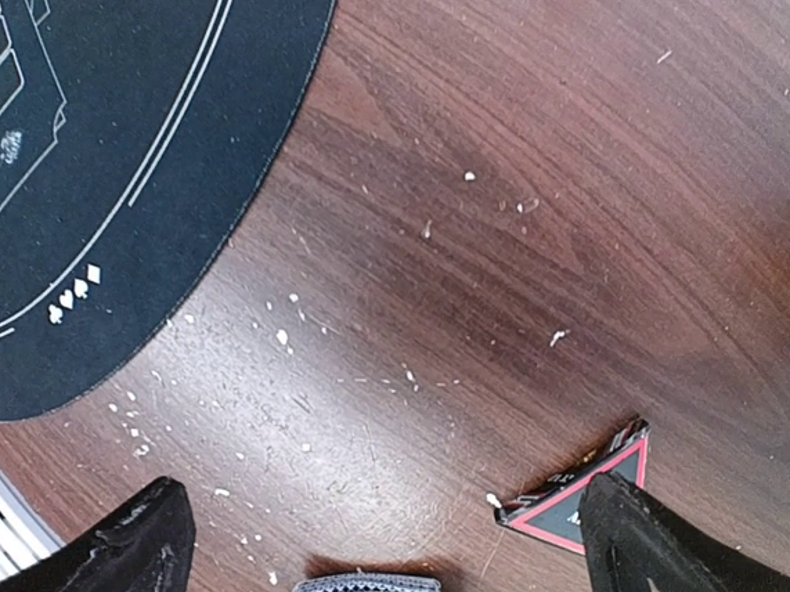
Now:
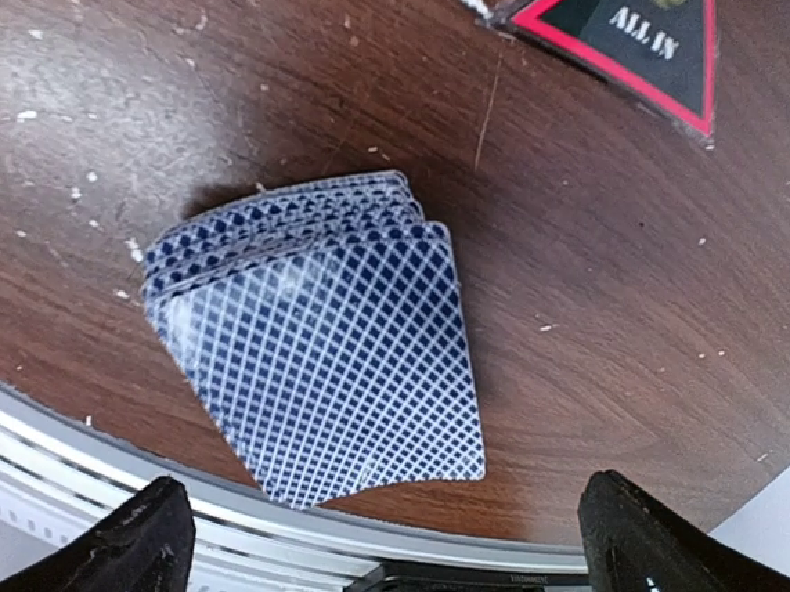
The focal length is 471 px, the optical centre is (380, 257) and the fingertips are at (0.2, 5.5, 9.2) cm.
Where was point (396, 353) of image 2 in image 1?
out of view
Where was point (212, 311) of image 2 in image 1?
out of view
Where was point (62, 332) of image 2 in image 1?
out of view
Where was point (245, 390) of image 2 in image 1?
out of view
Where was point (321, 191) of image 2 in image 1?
[393, 585]
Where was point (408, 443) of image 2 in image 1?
out of view
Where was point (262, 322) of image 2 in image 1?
out of view
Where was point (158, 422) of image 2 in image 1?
out of view
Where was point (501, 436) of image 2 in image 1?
out of view
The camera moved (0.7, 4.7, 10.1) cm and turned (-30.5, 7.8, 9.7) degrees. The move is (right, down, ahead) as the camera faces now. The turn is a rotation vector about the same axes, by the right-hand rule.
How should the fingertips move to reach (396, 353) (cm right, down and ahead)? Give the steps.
In image 1: out of view, so can't triangulate
Depth: about 10.2 cm
Right of the camera = (x - centre x) * depth / focal length = (396 - 380) * 10.2 / 471 = 0.3 cm
Down from the camera = (y - centre y) * depth / focal length = (353 - 257) * 10.2 / 471 = 2.1 cm
From the fingertips = (right, down, depth) - fingertips = (0.3, 2.1, 10.2) - (0.2, 5.5, 9.2) = (0.1, -3.4, 1.0) cm
If I closed now, would that point be between the fingertips? no
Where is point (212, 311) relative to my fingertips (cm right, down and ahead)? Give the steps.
In image 1: out of view, so can't triangulate
Depth: about 8.9 cm
Right of the camera = (x - centre x) * depth / focal length = (212 - 380) * 8.9 / 471 = -3.2 cm
Down from the camera = (y - centre y) * depth / focal length = (311 - 257) * 8.9 / 471 = 1.0 cm
From the fingertips = (right, down, depth) - fingertips = (-3.2, 1.0, 8.9) - (0.2, 5.5, 9.2) = (-3.4, -4.5, -0.3) cm
If I closed now, would that point be between the fingertips? no
